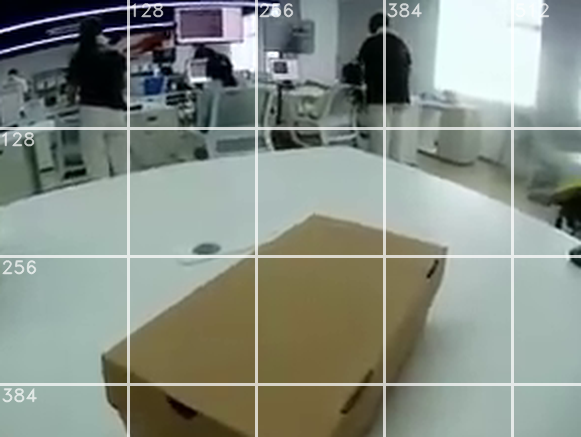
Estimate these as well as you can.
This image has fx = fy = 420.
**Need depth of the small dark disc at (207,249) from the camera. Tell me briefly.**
Around 607 millimeters.

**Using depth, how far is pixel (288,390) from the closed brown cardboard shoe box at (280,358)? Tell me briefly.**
~29 millimeters

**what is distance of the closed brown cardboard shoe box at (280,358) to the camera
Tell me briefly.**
It's roughly 243 millimeters from the lens.

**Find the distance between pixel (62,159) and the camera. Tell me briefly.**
Somewhere near 2746 millimeters.

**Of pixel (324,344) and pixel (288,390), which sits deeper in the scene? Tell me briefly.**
Probably pixel (324,344).

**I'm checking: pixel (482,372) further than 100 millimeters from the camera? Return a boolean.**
true

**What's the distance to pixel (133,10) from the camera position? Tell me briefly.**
It's 5721 millimeters away.

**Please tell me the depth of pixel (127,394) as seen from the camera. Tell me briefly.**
It's about 234 millimeters away.

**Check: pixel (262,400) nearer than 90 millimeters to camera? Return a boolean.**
false

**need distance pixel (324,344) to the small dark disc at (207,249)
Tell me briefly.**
382 millimeters or so.

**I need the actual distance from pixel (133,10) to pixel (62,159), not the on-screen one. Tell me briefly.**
Around 4216 millimeters.

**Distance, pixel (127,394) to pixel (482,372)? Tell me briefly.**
Around 321 millimeters, point to point.

